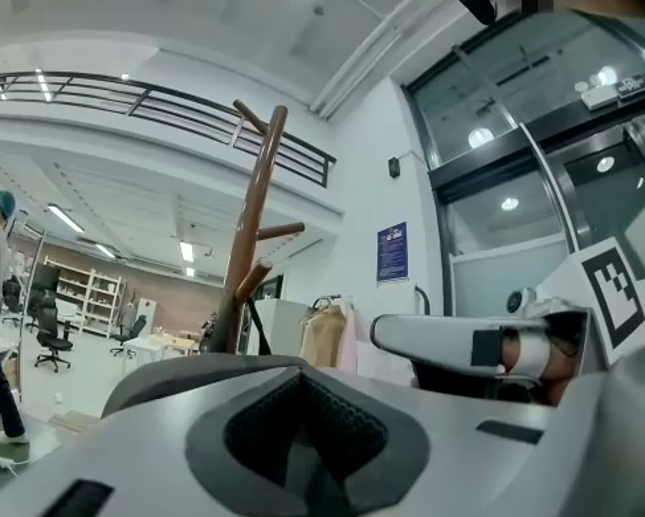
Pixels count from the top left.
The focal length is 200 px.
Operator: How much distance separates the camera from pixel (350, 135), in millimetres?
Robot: Roughly 2703 millimetres.
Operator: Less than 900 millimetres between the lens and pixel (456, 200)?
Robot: No.
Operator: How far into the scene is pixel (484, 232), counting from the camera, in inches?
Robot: Roughly 55.7 inches.
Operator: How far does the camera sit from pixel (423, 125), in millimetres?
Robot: Roughly 2111 millimetres.
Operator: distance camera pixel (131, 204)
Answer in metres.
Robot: Roughly 2.243 metres.
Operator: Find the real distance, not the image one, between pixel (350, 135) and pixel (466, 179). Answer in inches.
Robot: Roughly 71.4 inches.
